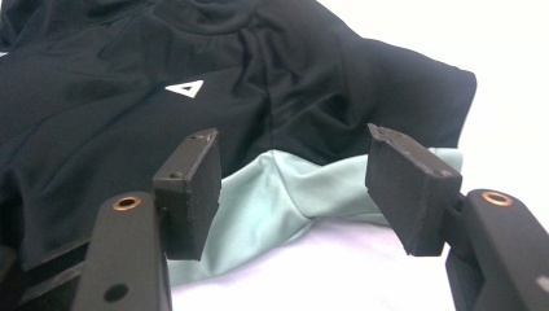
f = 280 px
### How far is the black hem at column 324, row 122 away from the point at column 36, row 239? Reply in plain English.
17.1cm

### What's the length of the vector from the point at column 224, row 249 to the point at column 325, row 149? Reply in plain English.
Just about 7.9cm.

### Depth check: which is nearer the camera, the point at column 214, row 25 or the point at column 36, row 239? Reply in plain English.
The closer one is the point at column 36, row 239.

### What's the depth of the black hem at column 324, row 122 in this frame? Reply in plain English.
About 16.8cm from the camera.

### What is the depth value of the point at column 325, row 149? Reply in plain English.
16.3cm, roughly.

